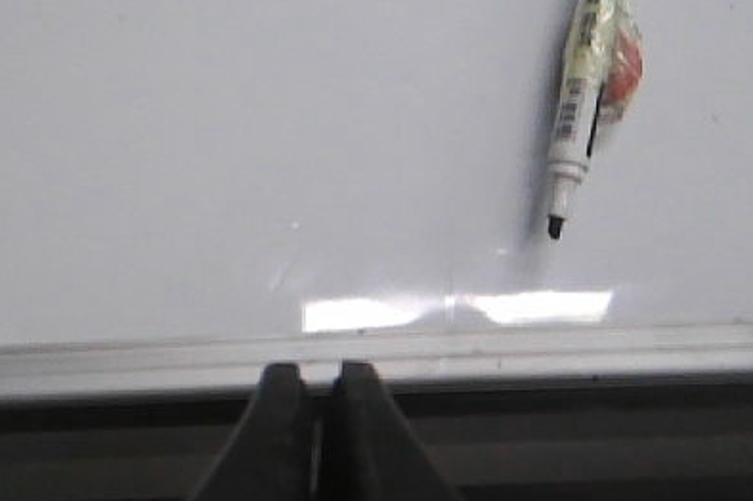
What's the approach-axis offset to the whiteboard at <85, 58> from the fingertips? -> ~245 mm
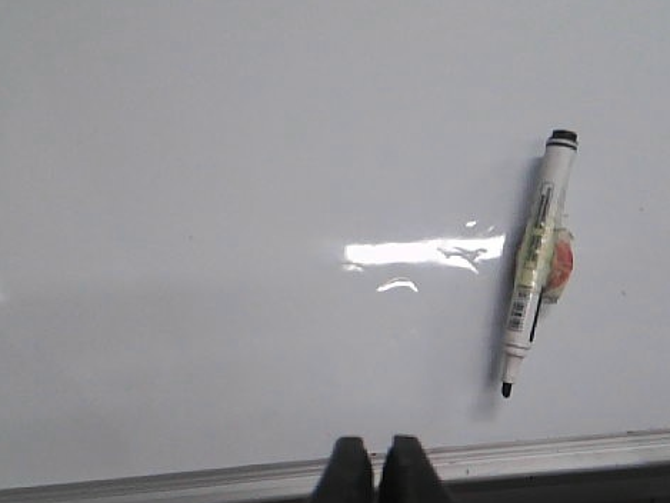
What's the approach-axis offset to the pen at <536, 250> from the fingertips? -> ~235 mm
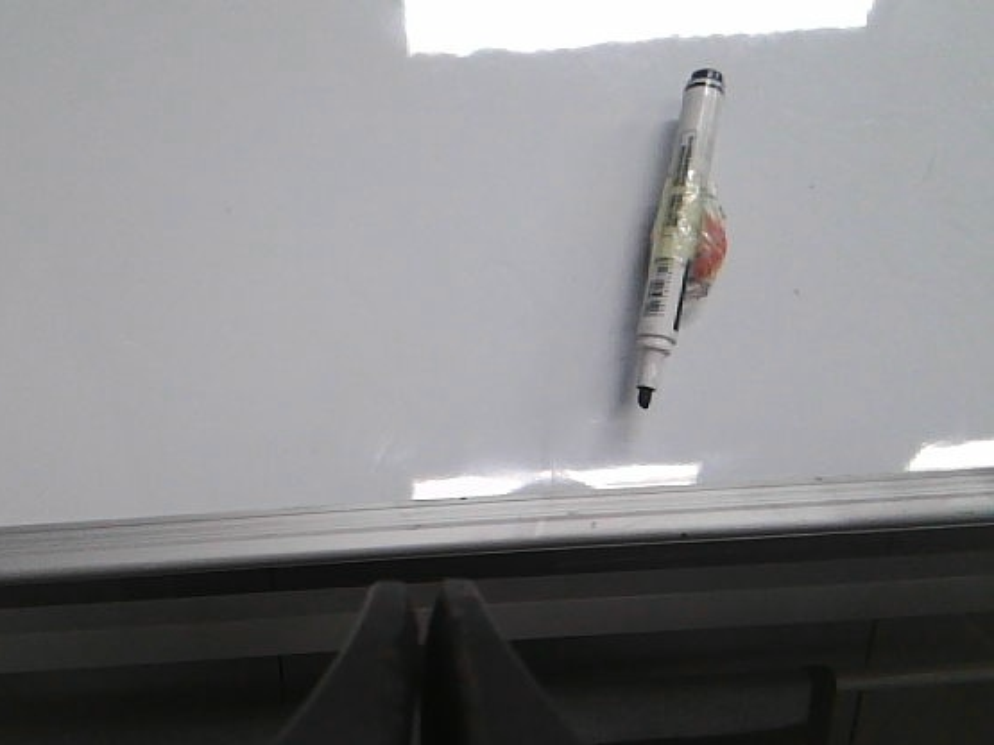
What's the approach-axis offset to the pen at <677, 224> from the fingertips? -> ~234 mm
